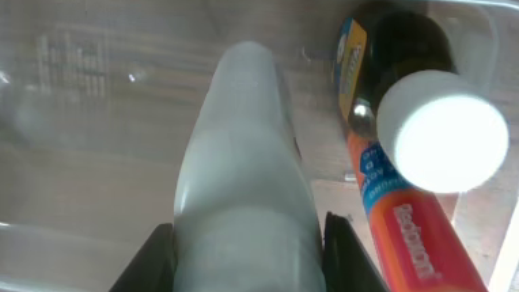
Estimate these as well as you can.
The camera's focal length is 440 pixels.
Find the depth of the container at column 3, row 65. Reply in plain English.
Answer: The z-distance from the camera to the container at column 3, row 65 is 259 millimetres.
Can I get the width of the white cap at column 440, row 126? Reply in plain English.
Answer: Width-wise, the white cap at column 440, row 126 comes in at 34 millimetres.
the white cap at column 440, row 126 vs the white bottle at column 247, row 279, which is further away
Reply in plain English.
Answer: Between the white cap at column 440, row 126 and the white bottle at column 247, row 279, the greater distance from the camera belongs to the white cap.
